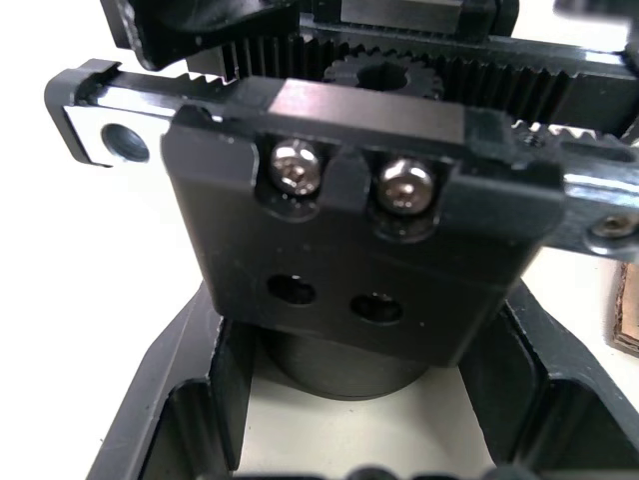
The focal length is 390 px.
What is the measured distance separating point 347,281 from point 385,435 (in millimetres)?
49

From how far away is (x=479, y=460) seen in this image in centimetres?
7.9

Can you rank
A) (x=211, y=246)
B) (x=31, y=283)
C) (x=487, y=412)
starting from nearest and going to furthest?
1. (x=211, y=246)
2. (x=487, y=412)
3. (x=31, y=283)

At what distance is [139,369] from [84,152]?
0.036 m

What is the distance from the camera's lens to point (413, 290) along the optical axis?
0.048 meters

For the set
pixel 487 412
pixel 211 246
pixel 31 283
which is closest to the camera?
pixel 211 246

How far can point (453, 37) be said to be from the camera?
0.223 feet

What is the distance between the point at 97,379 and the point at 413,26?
9.5 centimetres

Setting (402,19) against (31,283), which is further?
(31,283)

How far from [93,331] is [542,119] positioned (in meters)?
0.103

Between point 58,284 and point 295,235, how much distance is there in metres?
0.082

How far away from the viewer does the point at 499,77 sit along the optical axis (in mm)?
61

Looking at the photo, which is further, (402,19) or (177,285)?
(177,285)

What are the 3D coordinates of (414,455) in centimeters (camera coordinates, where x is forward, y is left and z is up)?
(7.8, -1.9, -4.4)

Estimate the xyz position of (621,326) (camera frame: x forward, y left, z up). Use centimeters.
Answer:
(9.5, -7.3, -2.1)

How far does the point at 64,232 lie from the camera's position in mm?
108

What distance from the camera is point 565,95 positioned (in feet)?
0.216

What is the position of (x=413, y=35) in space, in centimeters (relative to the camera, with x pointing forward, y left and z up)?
(6.9, -1.6, 3.6)

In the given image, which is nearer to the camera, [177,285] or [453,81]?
[453,81]

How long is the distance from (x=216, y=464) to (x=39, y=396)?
44 millimetres

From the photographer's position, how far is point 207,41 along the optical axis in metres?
0.061

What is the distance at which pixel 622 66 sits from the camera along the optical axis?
6.5 cm

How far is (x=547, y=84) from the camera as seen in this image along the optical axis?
66 millimetres
